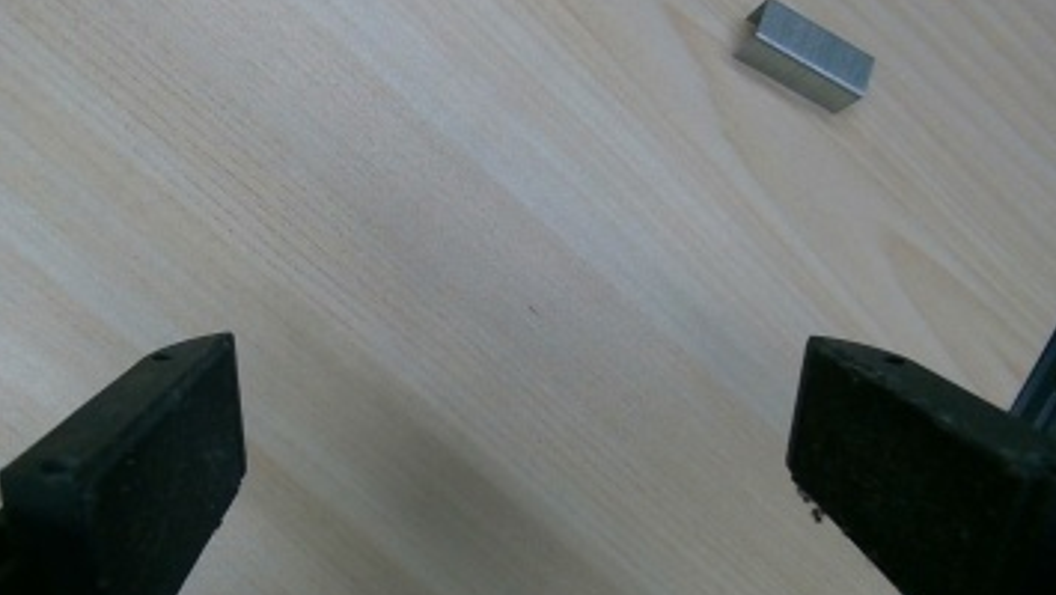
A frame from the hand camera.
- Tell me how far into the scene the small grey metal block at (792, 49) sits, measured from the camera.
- 16.4 centimeters
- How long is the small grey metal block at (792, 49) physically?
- 3.4 centimeters
